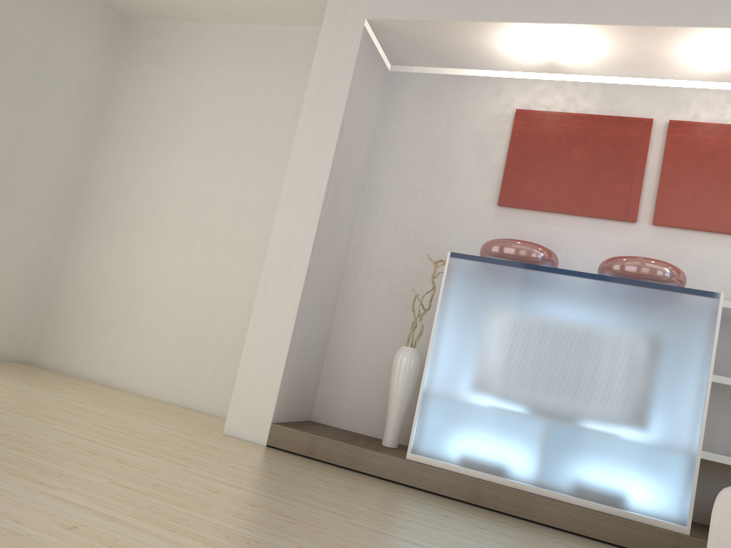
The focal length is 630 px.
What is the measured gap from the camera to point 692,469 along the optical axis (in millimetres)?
3596

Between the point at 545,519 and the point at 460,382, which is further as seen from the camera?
the point at 460,382

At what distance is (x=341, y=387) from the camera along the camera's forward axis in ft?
16.5

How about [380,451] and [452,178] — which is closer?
[380,451]

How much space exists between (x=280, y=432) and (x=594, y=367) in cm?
211

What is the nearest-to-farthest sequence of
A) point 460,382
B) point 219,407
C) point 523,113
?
1. point 460,382
2. point 523,113
3. point 219,407

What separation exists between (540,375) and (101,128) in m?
4.91

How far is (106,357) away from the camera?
5794mm

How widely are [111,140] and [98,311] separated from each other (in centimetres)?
171

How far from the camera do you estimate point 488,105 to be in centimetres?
512

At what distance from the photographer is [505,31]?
15.0 feet

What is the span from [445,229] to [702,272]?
185 cm

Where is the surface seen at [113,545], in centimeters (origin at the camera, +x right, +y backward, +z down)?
(-79, -198, 85)

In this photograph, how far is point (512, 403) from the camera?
13.0ft

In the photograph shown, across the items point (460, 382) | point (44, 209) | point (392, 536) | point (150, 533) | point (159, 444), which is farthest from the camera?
point (44, 209)

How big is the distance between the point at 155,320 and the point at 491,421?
324 centimetres

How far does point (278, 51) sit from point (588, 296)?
12.0ft

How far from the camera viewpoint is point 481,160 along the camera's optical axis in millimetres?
5043

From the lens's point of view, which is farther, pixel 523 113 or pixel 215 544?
pixel 523 113

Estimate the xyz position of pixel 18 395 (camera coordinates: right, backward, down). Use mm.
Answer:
(-2321, -4240, 815)

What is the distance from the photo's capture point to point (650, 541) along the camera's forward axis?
11.7 ft

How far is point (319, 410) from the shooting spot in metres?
5.05

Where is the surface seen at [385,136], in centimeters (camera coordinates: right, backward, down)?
(17, -535, -116)
